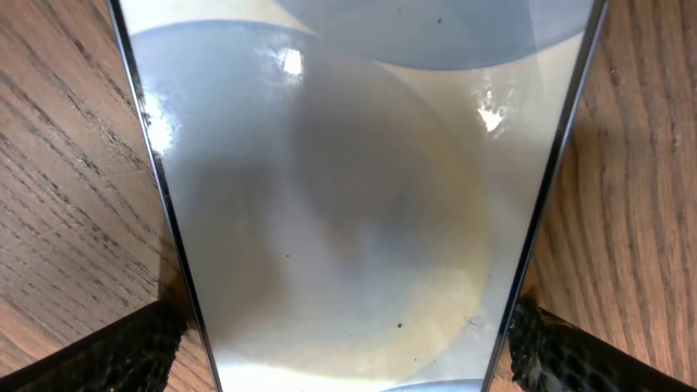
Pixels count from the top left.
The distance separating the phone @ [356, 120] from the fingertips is 0.055m.
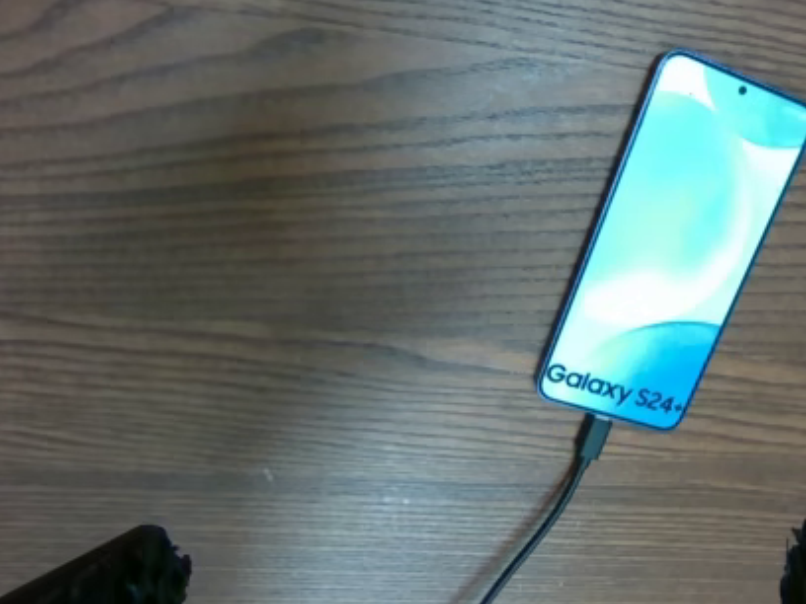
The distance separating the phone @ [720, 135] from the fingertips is 0.237m.
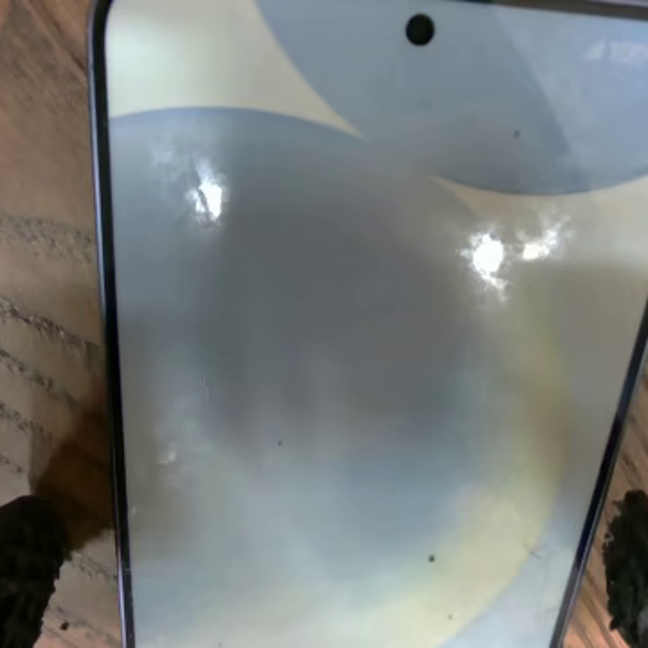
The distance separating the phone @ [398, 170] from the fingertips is 0.058m.
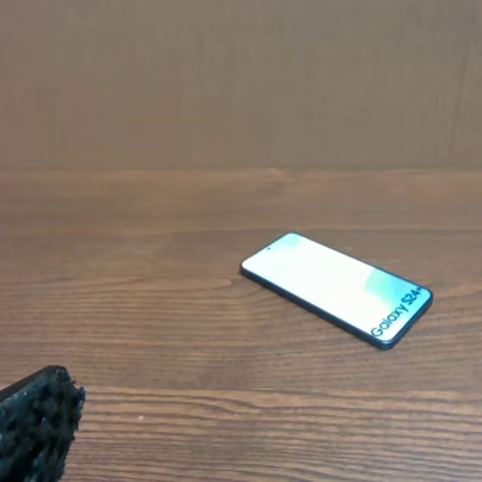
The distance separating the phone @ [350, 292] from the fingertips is 0.287m.
